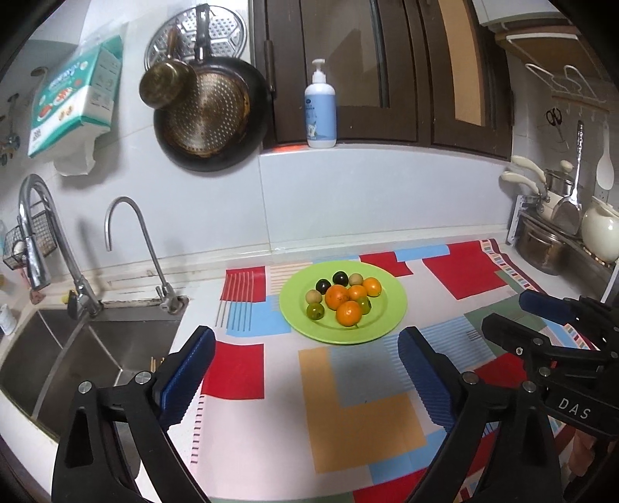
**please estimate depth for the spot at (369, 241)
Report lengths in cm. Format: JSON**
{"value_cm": 51.4}

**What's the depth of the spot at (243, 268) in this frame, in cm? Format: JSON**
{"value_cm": 50.1}

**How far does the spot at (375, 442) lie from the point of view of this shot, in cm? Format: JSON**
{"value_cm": 19.9}

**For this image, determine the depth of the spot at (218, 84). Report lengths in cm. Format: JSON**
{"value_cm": 28.8}

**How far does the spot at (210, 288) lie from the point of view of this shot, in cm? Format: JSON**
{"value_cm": 47.9}

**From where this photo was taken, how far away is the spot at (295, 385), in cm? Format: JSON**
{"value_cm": 27.7}

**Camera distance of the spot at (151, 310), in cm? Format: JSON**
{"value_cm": 43.6}

